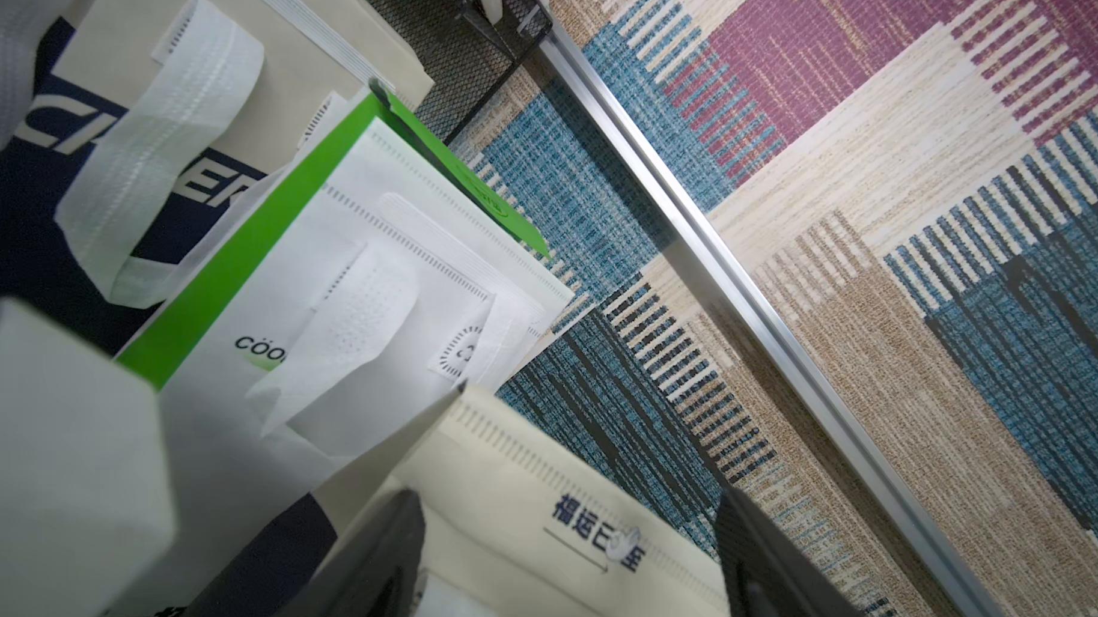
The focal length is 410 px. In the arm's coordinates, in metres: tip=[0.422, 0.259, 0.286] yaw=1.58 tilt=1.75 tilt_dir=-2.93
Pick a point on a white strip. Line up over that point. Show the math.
White strip: pixel (189, 105)
Where the gripper would land: (571, 519)
Error right in the image ≈ -0.171 m
Error up in the image ≈ 0.079 m
Image right, in the arm's axes = (cos(yaw), sin(yaw)) = (cos(1.58), sin(1.58)) = (-0.009, 1.000)
Image up, in the arm's axes = (-sin(yaw), cos(yaw)) = (-1.000, -0.009)
Move = error right × image right + error up × image up = -0.171 × (-0.009, 1.000) + 0.079 × (-1.000, -0.009) = (-0.077, -0.172) m
New position = tip + move = (0.422, 0.259) + (-0.077, -0.172) = (0.345, 0.087) m
Distance to move = √((-0.077)² + (-0.172)²) = 0.188 m
Lined up before moving (within 0.02 m)? 0.188 ≥ 0.02, so no
